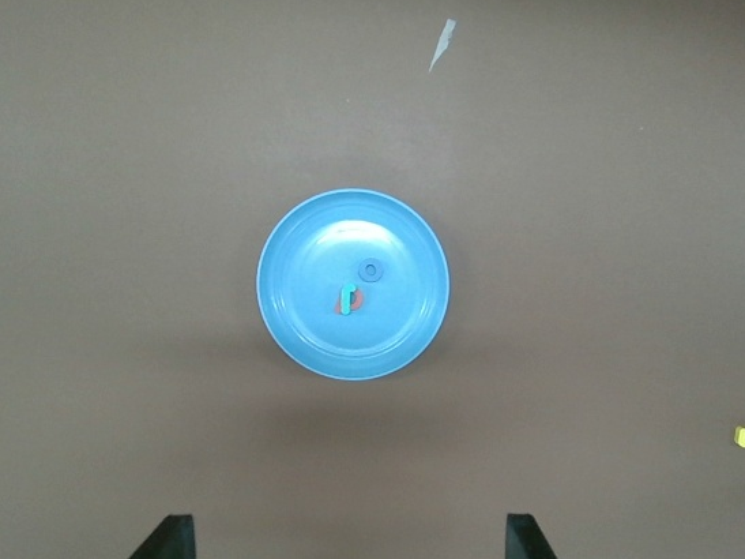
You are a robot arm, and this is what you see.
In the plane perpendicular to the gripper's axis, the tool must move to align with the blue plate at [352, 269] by 2.6 centimetres left and 8.7 centimetres up.
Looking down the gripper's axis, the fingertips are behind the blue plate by 40.5 centimetres.
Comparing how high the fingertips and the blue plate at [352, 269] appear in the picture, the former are lower.
